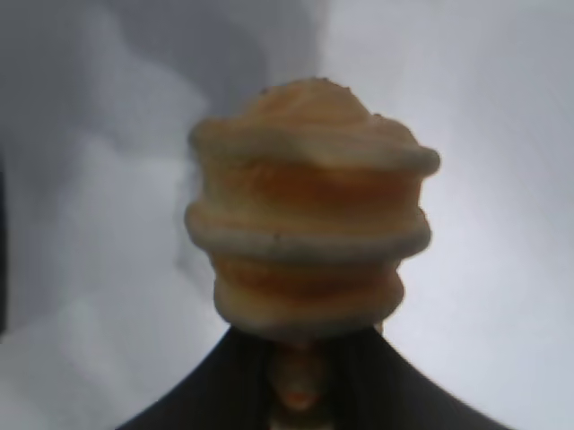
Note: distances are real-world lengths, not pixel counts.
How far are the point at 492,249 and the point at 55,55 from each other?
11.84 inches

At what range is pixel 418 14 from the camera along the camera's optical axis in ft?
0.912

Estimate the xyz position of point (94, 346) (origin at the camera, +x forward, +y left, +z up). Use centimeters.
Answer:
(30.6, 12.9, -9.3)

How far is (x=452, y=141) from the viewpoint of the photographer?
285 mm

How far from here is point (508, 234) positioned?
291 millimetres

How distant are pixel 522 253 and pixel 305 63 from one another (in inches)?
7.13

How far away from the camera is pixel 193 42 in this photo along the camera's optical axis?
0.285 metres

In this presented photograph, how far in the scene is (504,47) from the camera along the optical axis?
27.9 centimetres

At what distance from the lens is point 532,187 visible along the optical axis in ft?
0.943

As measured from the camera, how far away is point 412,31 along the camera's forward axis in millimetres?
279

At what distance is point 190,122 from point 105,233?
0.299 ft

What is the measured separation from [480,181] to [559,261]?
7.2cm

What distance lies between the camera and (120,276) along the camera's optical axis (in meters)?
0.301

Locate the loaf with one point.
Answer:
(309, 216)

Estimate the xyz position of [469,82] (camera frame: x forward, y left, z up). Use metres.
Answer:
(0.281, -0.109, 0.074)
